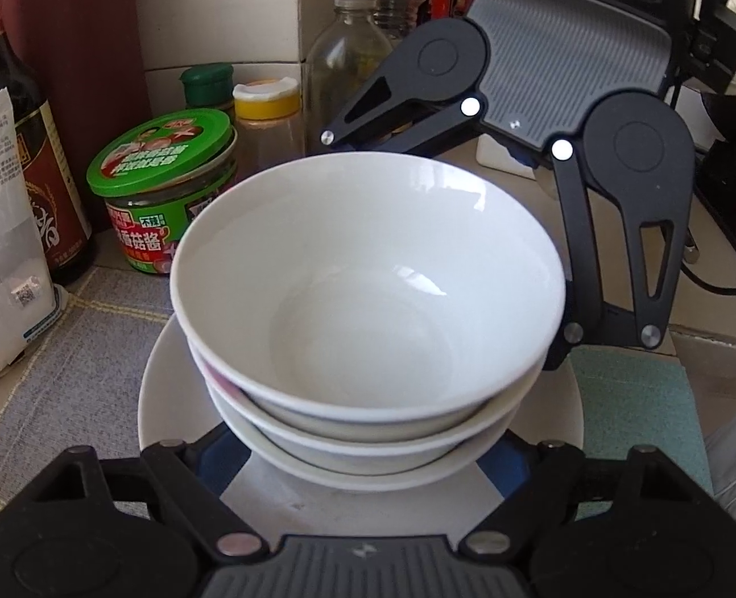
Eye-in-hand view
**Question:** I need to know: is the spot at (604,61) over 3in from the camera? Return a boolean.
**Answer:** true

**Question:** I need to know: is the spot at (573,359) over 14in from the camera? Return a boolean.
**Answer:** false

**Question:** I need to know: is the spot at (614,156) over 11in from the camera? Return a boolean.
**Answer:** false

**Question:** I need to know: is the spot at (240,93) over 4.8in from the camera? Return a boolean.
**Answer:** true

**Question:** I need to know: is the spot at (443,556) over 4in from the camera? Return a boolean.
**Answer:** false

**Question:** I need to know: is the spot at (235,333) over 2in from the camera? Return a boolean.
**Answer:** true

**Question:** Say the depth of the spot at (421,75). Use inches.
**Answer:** 6.1in

